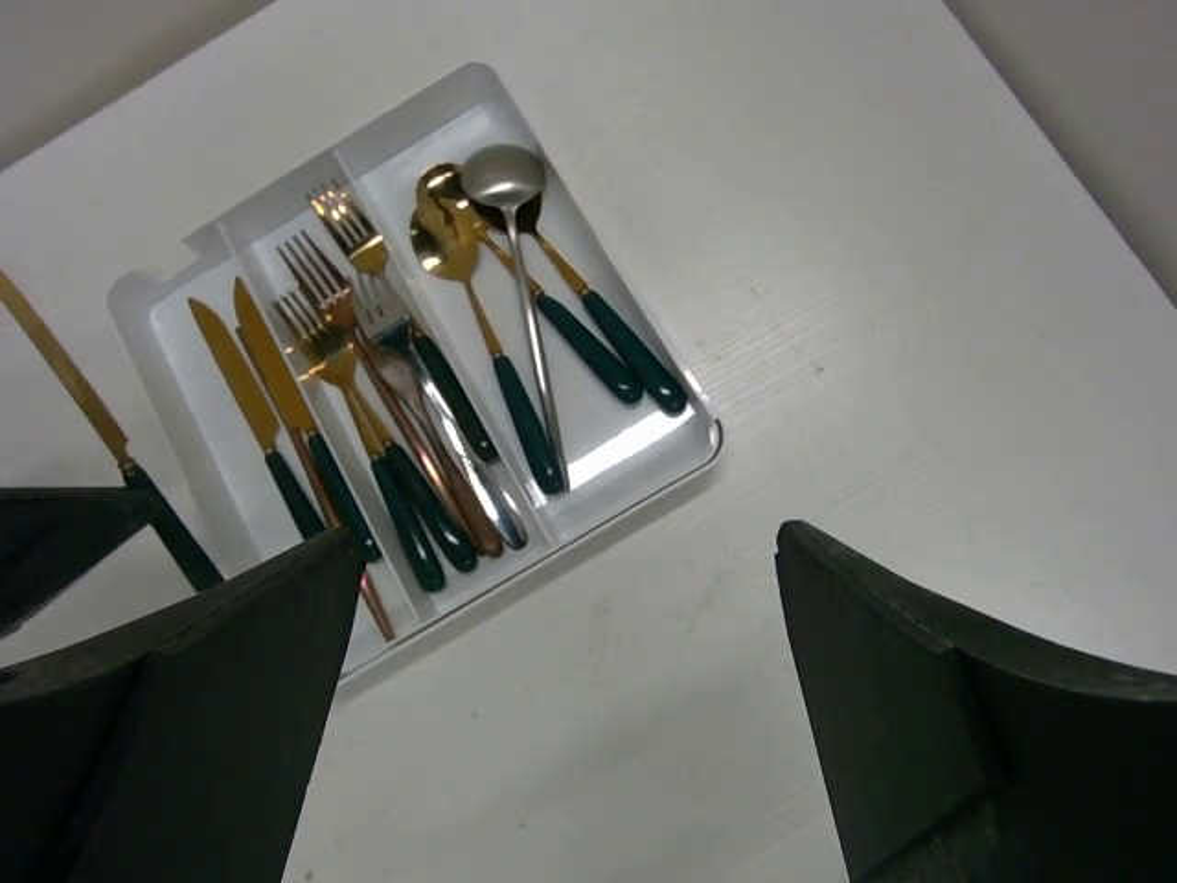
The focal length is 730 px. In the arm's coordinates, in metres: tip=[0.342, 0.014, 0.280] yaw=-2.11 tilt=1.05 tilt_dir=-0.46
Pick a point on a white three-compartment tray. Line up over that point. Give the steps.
White three-compartment tray: pixel (628, 451)
Spot straight below the gripper: (645, 560)
Error right in the image ≈ -0.008 m
Error up in the image ≈ 0.058 m
Image right, in the arm's axes = (cos(yaw), sin(yaw)) = (cos(-2.11), sin(-2.11)) = (-0.513, -0.858)
Image up, in the arm's axes = (-sin(yaw), cos(yaw)) = (0.858, -0.513)
Move = error right × image right + error up × image up = -0.008 × (-0.513, -0.858) + 0.058 × (0.858, -0.513) = (0.054, -0.023) m
Target = tip + move = (0.342, 0.014) + (0.054, -0.023) = (0.396, -0.009) m
Length of the move = √(0.054² + (-0.023)²) = 0.059 m
Lined up already (within 0.02 m)? 0.059 ≥ 0.02, so no
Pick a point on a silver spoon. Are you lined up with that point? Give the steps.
Silver spoon: pixel (504, 173)
Spot straight below the gripper: (645, 560)
Error right in the image ≈ -0.074 m
Error up in the image ≈ 0.217 m
Image right, in the arm's axes = (cos(yaw), sin(yaw)) = (cos(-2.11), sin(-2.11)) = (-0.513, -0.858)
Image up, in the arm's axes = (-sin(yaw), cos(yaw)) = (0.858, -0.513)
Move = error right × image right + error up × image up = -0.074 × (-0.513, -0.858) + 0.217 × (0.858, -0.513) = (0.224, -0.048) m
Target = tip + move = (0.342, 0.014) + (0.224, -0.048) = (0.566, -0.034) m
Length of the move = √(0.224² + (-0.048)²) = 0.229 m
Lined up (within 0.02 m)? 0.229 ≥ 0.02, so no
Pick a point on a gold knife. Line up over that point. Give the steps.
Gold knife: pixel (67, 368)
Spot straight below the gripper: (645, 560)
Error right in the image ≈ -0.357 m
Error up in the image ≈ 0.120 m
Image right, in the arm's axes = (cos(yaw), sin(yaw)) = (cos(-2.11), sin(-2.11)) = (-0.513, -0.858)
Image up, in the arm's axes = (-sin(yaw), cos(yaw)) = (0.858, -0.513)
Move = error right × image right + error up × image up = -0.357 × (-0.513, -0.858) + 0.120 × (0.858, -0.513) = (0.286, 0.245) m
Target = tip + move = (0.342, 0.014) + (0.286, 0.245) = (0.628, 0.259) m
Length of the move = √(0.286² + 0.245²) = 0.377 m
Lined up already (within 0.02 m)? 0.377 ≥ 0.02, so no
